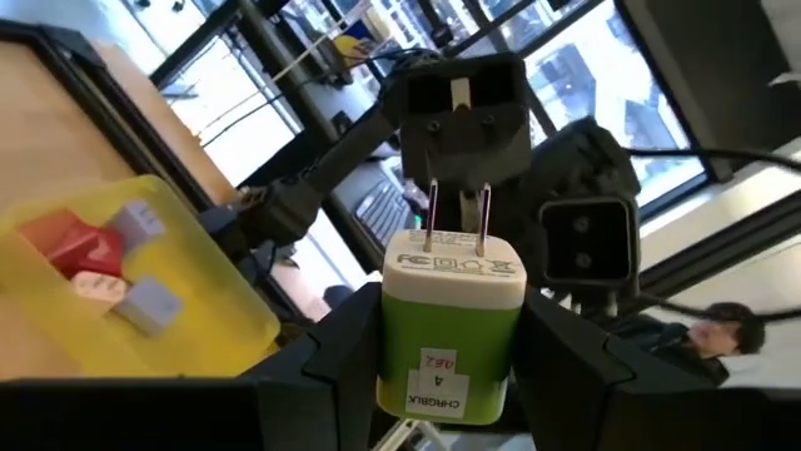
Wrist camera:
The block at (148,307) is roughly 2 in across.
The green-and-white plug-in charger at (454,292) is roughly 1 in across.
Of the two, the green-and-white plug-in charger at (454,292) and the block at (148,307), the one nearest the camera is the green-and-white plug-in charger.
